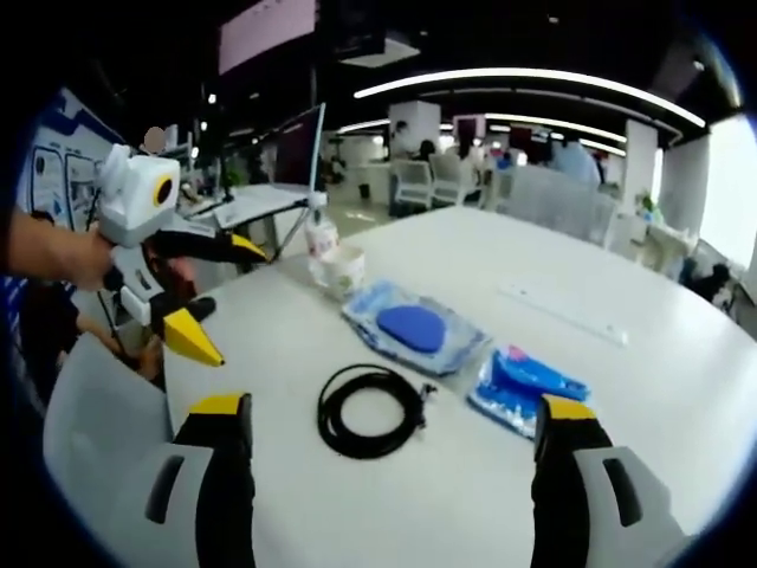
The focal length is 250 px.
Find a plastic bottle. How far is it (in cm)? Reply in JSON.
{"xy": [322, 236], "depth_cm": 42.8}
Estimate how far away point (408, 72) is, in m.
3.202
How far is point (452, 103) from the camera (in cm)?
429.7
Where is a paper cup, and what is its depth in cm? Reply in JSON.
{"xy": [340, 266], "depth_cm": 38.7}
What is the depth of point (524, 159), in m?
2.558
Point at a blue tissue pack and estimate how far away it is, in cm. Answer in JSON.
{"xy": [513, 379], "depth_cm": 24.4}
